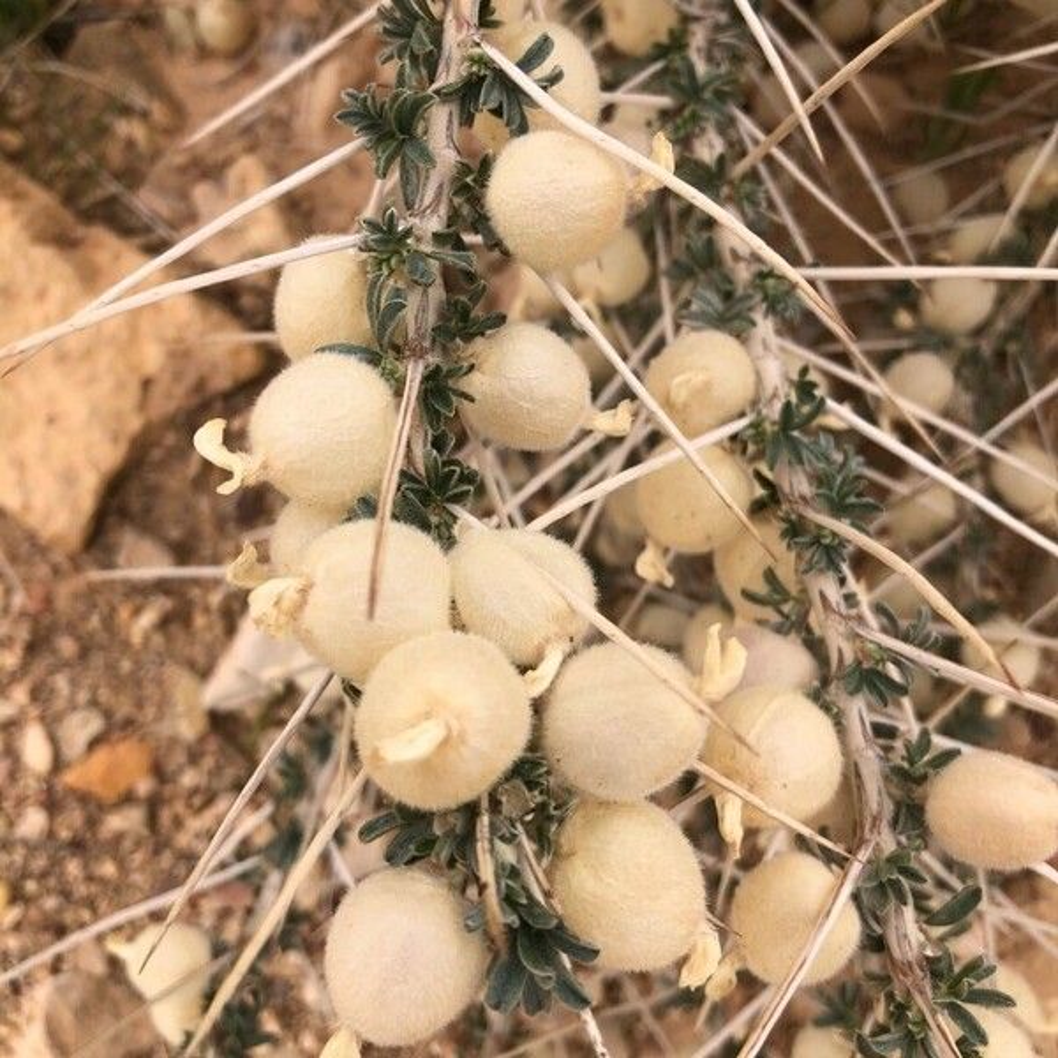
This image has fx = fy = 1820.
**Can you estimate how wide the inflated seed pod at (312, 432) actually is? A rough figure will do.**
14 mm.

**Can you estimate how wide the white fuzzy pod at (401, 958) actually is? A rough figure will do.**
16 mm.

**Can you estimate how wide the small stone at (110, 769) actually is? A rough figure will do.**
9 mm.

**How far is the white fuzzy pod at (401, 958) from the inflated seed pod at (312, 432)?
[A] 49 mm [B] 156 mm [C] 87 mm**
A

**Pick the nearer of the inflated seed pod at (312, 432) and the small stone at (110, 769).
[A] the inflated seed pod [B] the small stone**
A

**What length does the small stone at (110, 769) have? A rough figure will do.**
15 mm.

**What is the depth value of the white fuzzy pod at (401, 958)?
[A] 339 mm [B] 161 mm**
B

